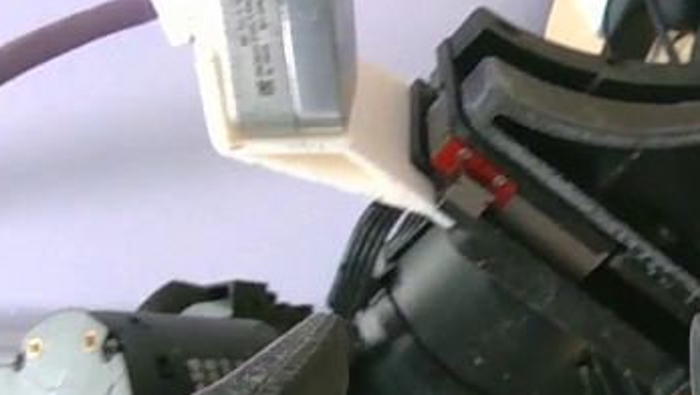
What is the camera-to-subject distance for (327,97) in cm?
18.0

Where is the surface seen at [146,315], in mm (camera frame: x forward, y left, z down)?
(208, 44, 27)

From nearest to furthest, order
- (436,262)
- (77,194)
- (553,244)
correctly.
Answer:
1. (553,244)
2. (436,262)
3. (77,194)

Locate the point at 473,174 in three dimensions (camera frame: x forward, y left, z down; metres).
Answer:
(0.191, -0.027, -0.005)

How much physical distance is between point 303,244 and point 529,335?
58.2 centimetres

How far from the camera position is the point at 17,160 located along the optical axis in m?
0.71

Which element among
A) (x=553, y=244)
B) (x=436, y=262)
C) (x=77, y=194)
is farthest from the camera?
(x=77, y=194)

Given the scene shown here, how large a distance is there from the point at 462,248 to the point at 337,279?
0.06 meters

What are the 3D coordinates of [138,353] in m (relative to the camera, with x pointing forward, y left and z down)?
(0.192, 0.042, 0.033)

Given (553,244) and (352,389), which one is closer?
(553,244)

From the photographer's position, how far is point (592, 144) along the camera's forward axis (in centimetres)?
19.1

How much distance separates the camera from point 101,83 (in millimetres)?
675

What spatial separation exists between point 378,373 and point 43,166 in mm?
539

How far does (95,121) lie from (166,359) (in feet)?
1.72

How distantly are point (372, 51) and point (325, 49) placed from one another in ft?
1.67

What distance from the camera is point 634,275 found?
201 millimetres

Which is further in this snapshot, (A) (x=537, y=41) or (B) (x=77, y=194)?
(B) (x=77, y=194)

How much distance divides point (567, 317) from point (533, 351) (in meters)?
0.02

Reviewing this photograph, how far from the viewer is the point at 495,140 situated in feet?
0.61

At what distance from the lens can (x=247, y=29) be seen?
0.578ft

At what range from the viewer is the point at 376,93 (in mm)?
203

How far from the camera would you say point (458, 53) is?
0.22m
